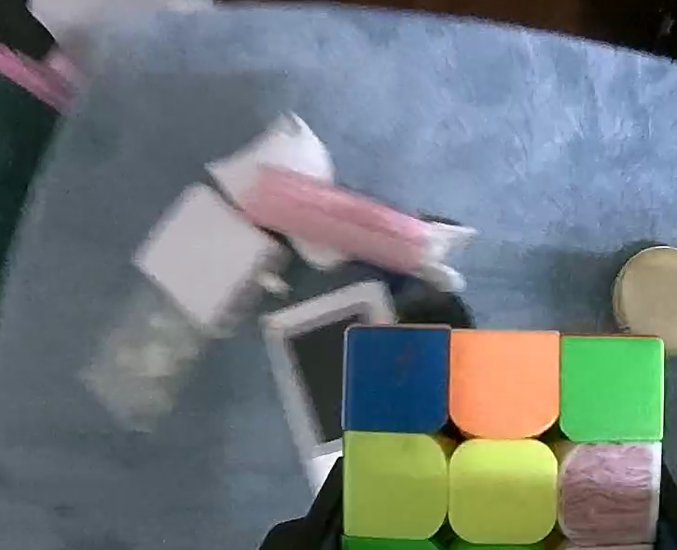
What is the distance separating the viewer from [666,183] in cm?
26.4

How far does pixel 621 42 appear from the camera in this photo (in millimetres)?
1025

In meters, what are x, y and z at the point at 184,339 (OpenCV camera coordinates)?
(-0.080, 0.031, 0.287)

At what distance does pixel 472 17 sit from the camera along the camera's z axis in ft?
3.60

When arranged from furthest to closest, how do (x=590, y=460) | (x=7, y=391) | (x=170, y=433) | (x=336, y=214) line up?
(x=7, y=391)
(x=170, y=433)
(x=336, y=214)
(x=590, y=460)

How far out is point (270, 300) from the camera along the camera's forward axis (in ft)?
0.93

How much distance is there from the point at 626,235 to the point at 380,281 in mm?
125

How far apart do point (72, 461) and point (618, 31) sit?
1213 millimetres

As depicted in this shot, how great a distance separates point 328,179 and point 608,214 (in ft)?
0.48

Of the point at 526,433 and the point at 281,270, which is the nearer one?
the point at 526,433

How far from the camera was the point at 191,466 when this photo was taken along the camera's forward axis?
0.27 metres

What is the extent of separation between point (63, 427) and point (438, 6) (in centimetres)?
111.0

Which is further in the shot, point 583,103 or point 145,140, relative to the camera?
point 145,140

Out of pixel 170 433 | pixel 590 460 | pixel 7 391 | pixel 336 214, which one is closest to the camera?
pixel 590 460

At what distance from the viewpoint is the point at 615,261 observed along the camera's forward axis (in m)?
0.26

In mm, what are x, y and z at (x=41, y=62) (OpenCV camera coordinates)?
(-285, -193, 454)

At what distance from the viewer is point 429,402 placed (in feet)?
0.28

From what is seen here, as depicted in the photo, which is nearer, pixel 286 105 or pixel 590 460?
pixel 590 460

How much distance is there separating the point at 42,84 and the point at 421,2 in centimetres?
89.5

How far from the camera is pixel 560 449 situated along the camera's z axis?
8.1cm

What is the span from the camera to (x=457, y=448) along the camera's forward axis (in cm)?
8.4

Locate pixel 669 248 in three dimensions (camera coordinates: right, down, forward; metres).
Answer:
(0.156, -0.015, 0.241)

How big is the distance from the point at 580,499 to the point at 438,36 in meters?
0.30
